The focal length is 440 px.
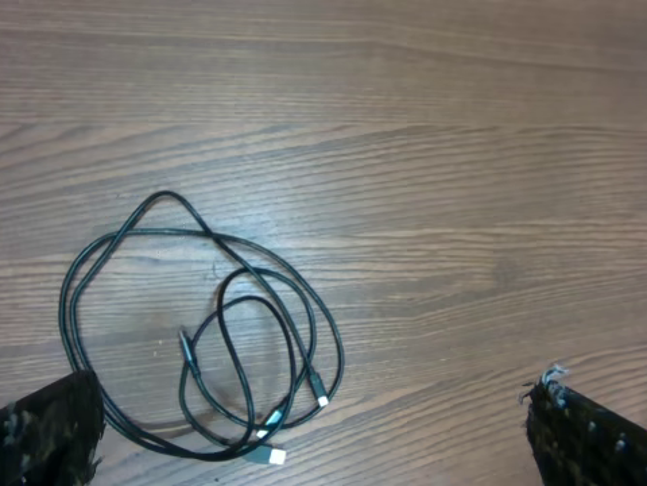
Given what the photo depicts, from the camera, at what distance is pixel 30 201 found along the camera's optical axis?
378 millimetres

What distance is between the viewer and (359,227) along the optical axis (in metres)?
0.46

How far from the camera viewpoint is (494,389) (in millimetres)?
480

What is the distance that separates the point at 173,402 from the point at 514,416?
14.19 inches

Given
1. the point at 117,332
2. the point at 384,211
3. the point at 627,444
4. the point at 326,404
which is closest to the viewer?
the point at 627,444

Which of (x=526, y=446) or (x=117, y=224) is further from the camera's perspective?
(x=526, y=446)

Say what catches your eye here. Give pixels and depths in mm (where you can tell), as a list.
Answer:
- coiled cord (200, 338)
- wooden bench (496, 162): 523 mm

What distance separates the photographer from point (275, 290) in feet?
1.40

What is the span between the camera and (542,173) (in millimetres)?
541

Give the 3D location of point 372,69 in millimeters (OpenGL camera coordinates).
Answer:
(56, 196, -495)

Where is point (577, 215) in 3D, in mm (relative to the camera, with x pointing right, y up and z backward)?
(319, 35, -548)

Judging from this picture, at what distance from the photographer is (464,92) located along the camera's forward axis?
0.53m

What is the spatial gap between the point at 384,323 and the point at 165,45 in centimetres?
35.6

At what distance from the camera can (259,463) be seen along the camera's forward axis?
1.314ft

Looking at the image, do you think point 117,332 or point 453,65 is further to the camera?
point 453,65

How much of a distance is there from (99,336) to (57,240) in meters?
0.09

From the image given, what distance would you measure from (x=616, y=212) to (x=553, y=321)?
18.0 centimetres

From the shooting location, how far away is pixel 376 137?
483 mm
